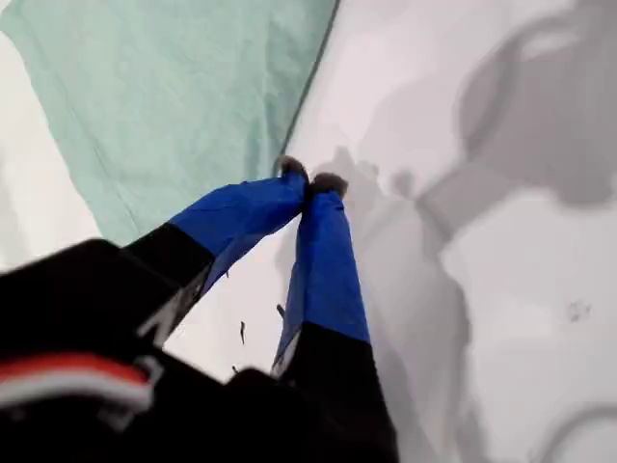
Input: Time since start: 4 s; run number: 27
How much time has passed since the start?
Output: 4 s have passed since the start.
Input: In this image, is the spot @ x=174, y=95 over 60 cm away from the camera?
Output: nope
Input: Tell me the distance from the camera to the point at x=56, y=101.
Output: about 40.5 cm
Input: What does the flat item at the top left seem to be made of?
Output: Thin fabric.
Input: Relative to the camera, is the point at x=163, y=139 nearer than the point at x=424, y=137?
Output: nope
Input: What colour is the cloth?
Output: The cloth is pale green.
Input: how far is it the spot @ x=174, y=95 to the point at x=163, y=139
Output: about 2.9 cm
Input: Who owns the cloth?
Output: The photo can't show that.
